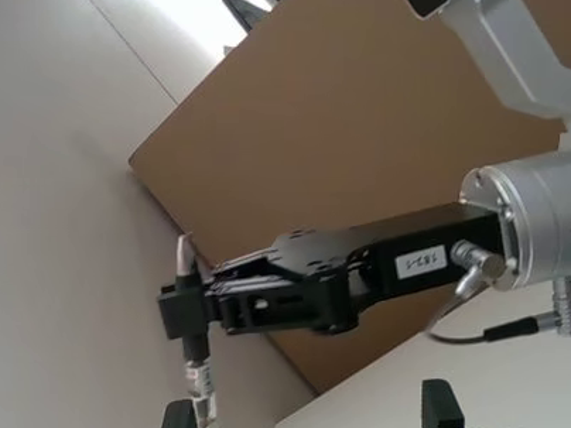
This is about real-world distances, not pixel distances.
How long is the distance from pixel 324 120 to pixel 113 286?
392 mm

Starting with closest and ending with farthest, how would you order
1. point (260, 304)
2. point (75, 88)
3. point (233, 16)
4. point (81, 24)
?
point (260, 304)
point (75, 88)
point (81, 24)
point (233, 16)

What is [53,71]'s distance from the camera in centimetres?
103.3

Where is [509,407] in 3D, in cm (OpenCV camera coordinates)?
(22.4, 19.4, 55.0)

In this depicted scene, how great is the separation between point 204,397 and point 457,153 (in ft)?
2.053

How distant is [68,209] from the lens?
0.828 metres

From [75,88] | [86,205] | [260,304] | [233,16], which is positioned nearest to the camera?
[260,304]

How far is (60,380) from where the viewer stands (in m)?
0.636

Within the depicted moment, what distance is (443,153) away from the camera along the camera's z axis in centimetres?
79.1

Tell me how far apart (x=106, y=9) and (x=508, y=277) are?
1239 mm

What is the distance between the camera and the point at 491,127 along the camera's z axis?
2.499 feet

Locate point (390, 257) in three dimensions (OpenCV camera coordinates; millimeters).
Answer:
(44, 18, 232)

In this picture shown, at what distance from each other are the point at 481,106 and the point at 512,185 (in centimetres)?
56.8

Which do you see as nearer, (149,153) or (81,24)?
(149,153)

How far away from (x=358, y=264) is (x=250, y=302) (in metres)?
0.048

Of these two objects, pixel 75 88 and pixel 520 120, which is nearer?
pixel 520 120

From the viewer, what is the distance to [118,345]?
0.736 m

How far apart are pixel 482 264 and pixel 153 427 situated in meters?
0.587

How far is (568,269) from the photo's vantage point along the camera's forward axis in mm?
243

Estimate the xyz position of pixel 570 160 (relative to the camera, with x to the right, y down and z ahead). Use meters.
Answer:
(0.126, -0.024, 0.245)

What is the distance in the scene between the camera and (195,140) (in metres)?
0.913

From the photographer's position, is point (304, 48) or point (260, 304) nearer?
point (260, 304)

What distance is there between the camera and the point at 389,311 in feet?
3.014
